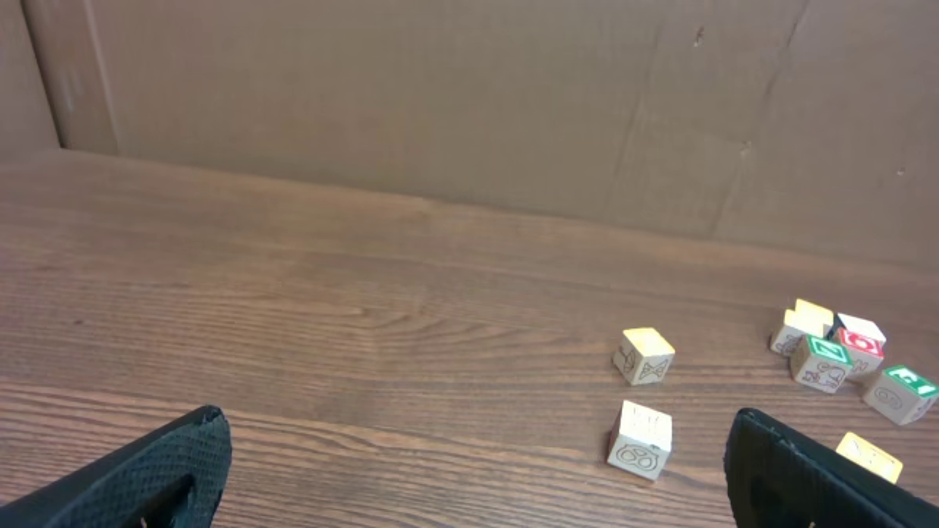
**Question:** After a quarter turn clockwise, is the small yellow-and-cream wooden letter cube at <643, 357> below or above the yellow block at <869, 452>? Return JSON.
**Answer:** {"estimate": "above"}

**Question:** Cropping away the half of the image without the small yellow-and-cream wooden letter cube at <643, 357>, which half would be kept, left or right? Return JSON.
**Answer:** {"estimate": "right"}

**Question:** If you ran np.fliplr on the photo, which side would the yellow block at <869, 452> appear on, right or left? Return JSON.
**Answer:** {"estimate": "left"}

